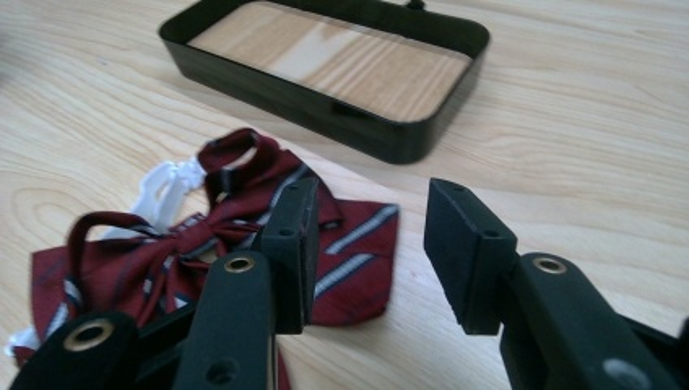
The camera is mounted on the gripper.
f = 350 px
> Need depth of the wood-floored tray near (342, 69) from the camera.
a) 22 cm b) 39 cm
a) 22 cm
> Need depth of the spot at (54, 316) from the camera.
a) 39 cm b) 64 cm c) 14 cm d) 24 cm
c) 14 cm
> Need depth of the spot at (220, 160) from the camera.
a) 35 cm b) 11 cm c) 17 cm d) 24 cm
c) 17 cm
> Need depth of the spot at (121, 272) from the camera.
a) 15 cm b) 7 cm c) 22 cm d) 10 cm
a) 15 cm
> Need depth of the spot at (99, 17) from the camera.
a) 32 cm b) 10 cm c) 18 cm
a) 32 cm
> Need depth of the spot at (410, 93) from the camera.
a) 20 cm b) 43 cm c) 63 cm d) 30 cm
a) 20 cm
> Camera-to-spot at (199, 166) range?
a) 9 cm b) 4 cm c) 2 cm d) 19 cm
d) 19 cm
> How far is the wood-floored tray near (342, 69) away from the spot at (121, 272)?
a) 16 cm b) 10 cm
a) 16 cm
